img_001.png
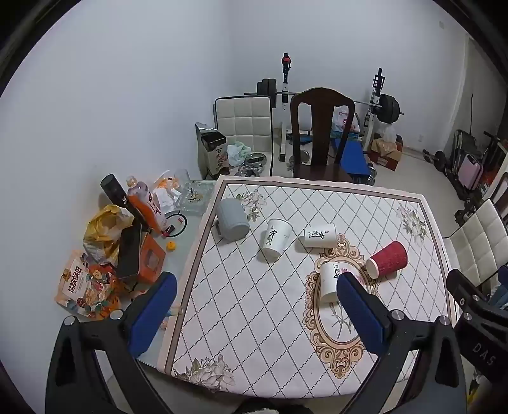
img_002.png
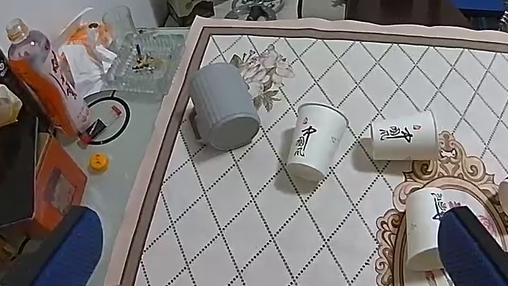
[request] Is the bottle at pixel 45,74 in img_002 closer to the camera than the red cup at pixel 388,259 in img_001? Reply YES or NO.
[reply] NO
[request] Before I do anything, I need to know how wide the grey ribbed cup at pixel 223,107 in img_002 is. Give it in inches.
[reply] 3.2 inches
